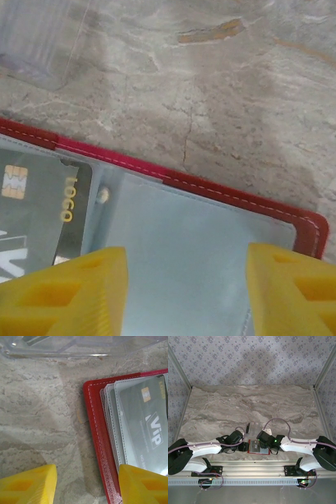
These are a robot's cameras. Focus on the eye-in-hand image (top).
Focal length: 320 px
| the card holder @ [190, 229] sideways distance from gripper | right: 0.2 centimetres |
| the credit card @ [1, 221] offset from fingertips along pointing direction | 2.0 centimetres |
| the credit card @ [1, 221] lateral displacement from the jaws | left: 6.5 centimetres |
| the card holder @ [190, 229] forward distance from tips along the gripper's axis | 2.1 centimetres |
